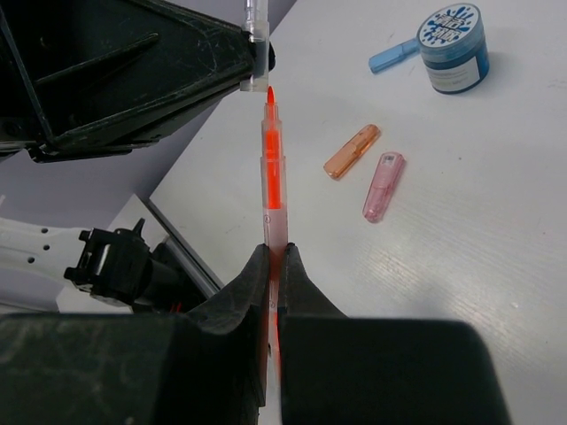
Looking through the camera, the point at (70,317) is about 35 millimetres away.
Of the orange pen at (273,168) and the point at (261,367), the camera is farther from the orange pen at (273,168).
In this image, the depth of the point at (75,336) is roughly 33 millimetres.
Looking through the camera, the point at (376,41) is about 521 millimetres away.
A string stretched from the orange pen at (273,168) to the point at (376,41) would measure 478 millimetres.
From the lens, the point at (438,219) is about 348 millimetres away.
The camera's distance to the point at (97,192) comes out to 674 millimetres.
